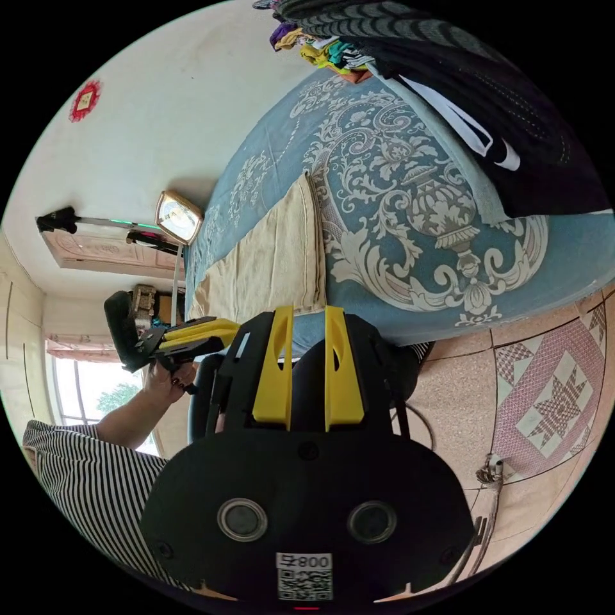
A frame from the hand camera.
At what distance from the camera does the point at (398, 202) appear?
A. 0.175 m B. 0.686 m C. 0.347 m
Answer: A. 0.175 m
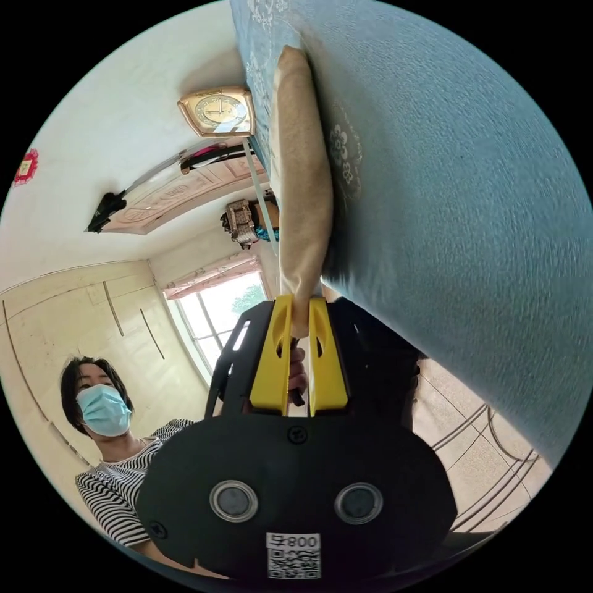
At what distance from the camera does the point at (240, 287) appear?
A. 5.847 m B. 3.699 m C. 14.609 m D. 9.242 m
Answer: B. 3.699 m
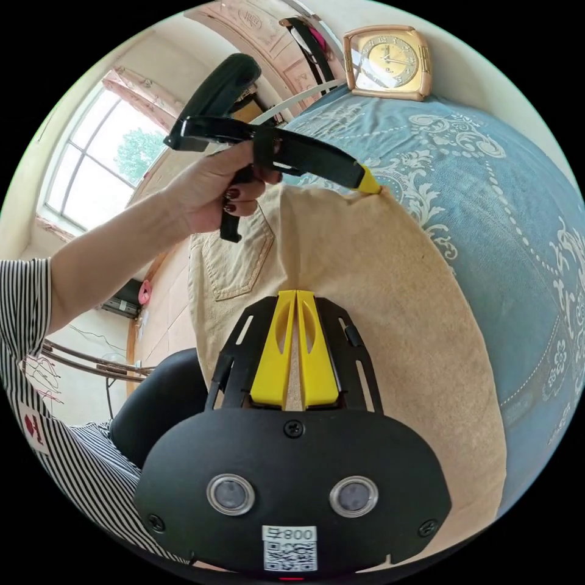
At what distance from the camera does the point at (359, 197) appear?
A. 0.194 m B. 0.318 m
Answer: A. 0.194 m
